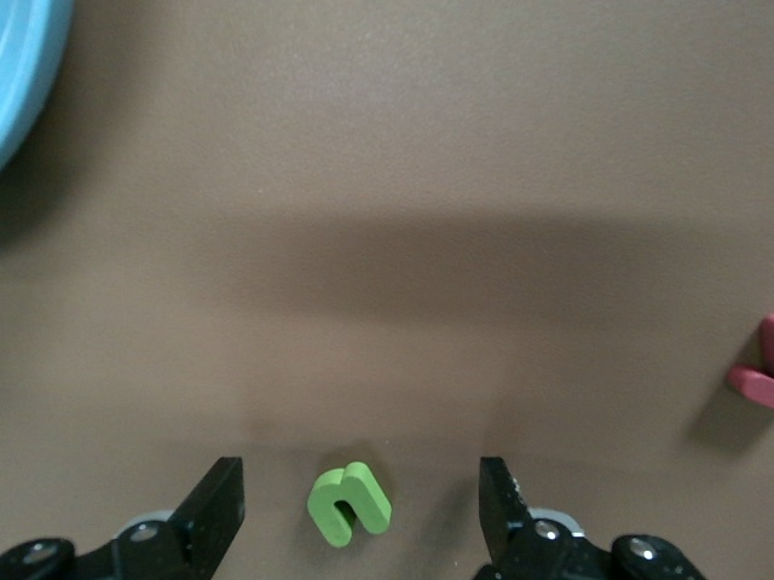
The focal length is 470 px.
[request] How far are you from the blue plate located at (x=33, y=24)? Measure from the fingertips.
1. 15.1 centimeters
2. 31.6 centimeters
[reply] 1. 15.1 centimeters
